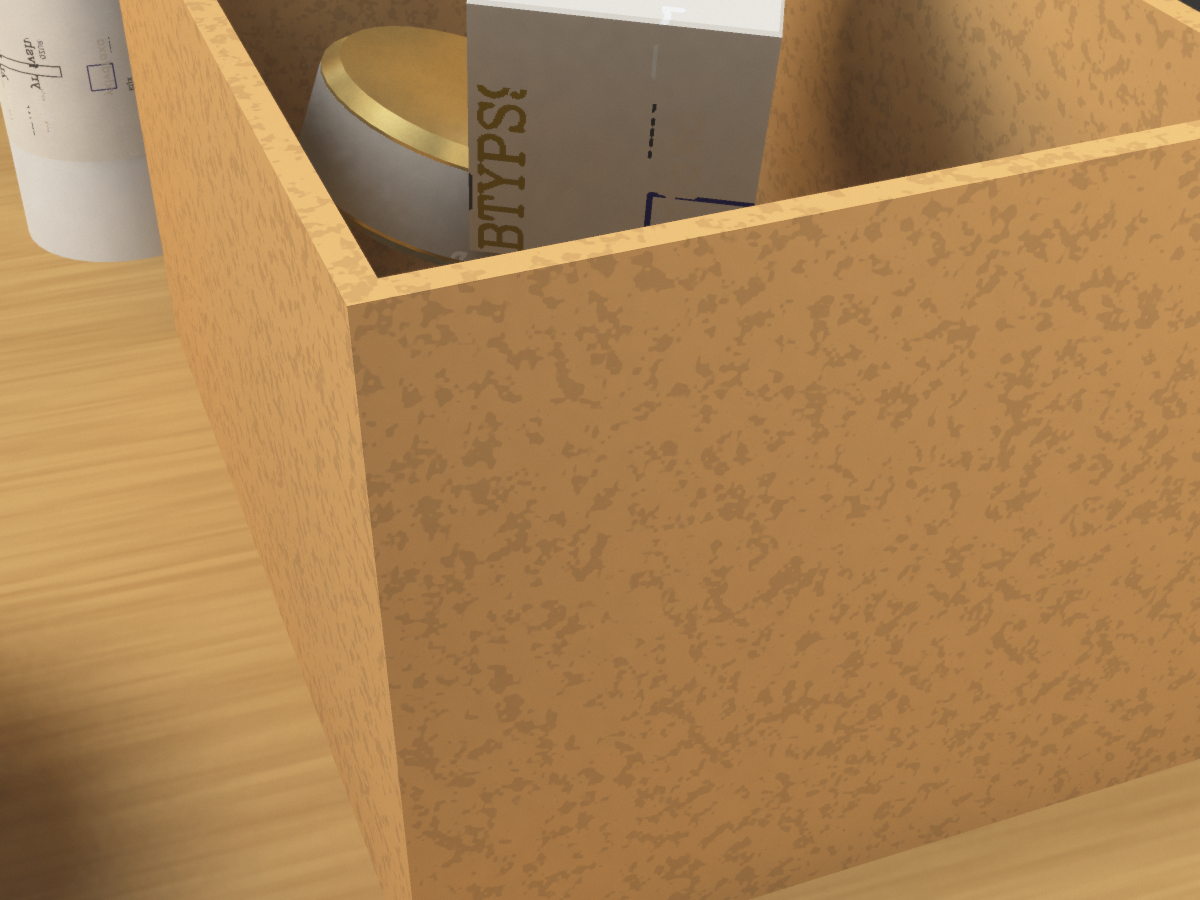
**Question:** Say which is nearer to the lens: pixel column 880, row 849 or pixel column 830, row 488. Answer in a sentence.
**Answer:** Of pixel column 880, row 849 and pixel column 830, row 488, nearest the camera position is pixel column 830, row 488.

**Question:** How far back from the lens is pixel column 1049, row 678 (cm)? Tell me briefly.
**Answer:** The scene depth at pixel column 1049, row 678 is 40.2 cm.

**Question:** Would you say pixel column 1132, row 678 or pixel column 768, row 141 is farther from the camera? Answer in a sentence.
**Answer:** Of pixel column 1132, row 678 and pixel column 768, row 141, the more distant from the viewpoint is pixel column 768, row 141.

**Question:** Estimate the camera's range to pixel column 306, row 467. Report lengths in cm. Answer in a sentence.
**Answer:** The camera is separated from pixel column 306, row 467 by 37.5 cm.

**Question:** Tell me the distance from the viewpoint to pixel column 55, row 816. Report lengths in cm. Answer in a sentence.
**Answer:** From the lens, pixel column 55, row 816 is about 43.0 cm away.

